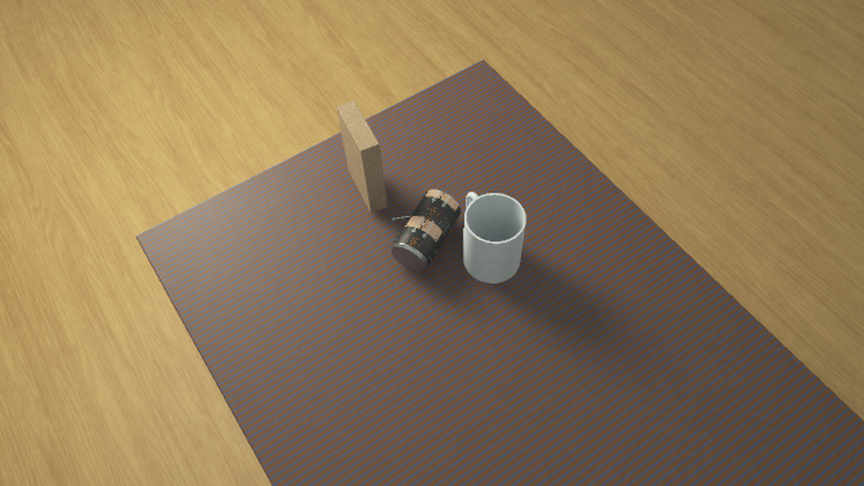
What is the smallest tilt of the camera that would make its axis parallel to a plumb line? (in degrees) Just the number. 33
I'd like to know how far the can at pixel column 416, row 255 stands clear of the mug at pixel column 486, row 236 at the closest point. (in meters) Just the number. 0.010
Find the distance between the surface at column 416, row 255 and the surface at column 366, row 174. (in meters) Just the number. 0.149
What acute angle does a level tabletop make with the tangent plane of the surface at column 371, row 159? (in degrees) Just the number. 90
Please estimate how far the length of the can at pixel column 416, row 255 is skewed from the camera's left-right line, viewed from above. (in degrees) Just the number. 62
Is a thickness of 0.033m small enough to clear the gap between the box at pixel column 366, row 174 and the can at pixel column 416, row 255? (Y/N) Y
